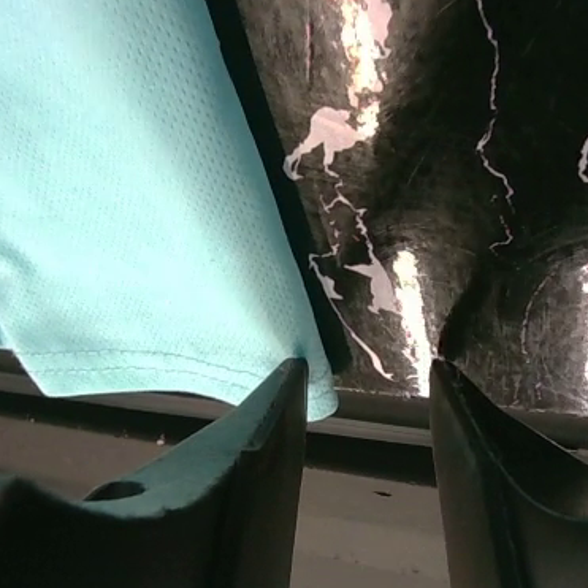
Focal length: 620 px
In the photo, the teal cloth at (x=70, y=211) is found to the left of the gripper.
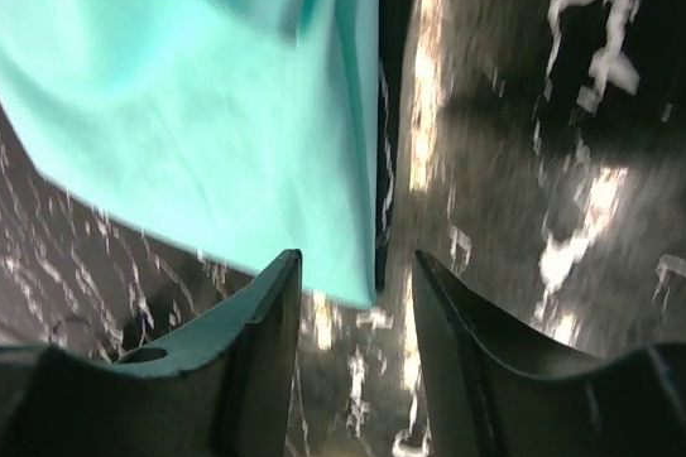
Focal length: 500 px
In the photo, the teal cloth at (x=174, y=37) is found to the left of the gripper.
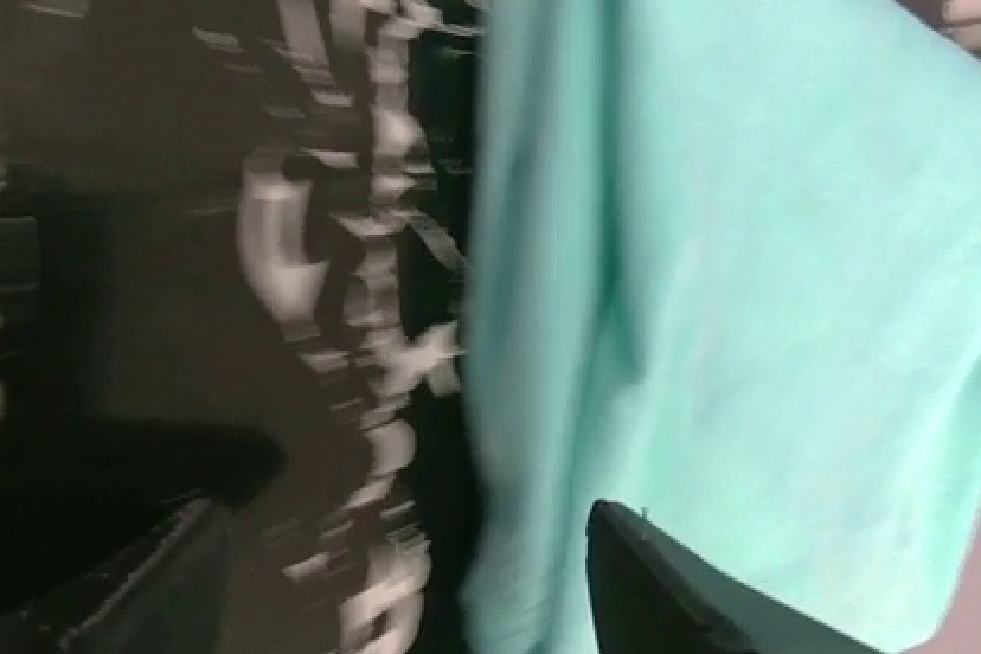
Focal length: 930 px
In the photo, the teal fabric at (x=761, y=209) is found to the right of the gripper.
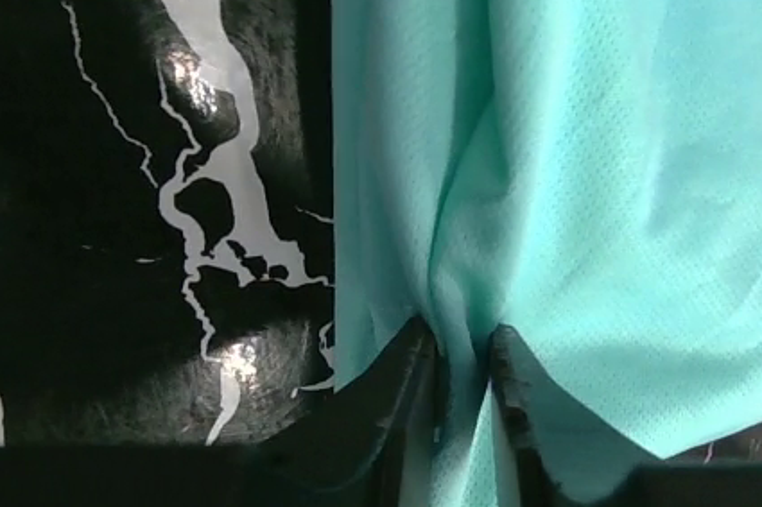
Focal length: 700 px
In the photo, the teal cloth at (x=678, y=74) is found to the right of the gripper.
